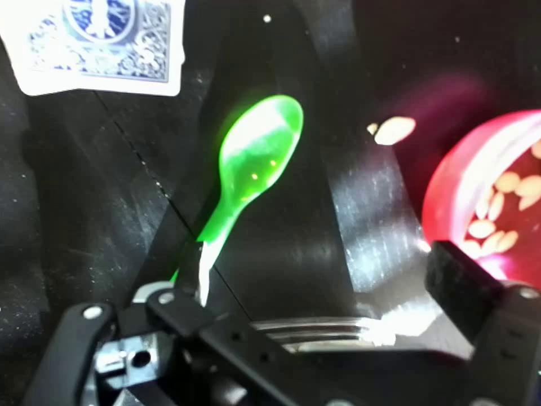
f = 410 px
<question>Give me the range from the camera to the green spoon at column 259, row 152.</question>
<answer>7.7 in</answer>
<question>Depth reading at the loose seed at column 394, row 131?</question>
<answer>8.7 in</answer>
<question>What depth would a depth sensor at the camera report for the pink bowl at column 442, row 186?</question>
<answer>8.9 in</answer>
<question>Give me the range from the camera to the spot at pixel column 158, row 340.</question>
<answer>4.4 in</answer>
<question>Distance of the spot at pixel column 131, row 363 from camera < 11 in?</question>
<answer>yes</answer>
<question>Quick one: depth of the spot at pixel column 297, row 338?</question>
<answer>10.3 in</answer>
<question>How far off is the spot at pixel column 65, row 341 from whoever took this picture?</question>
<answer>3.6 in</answer>
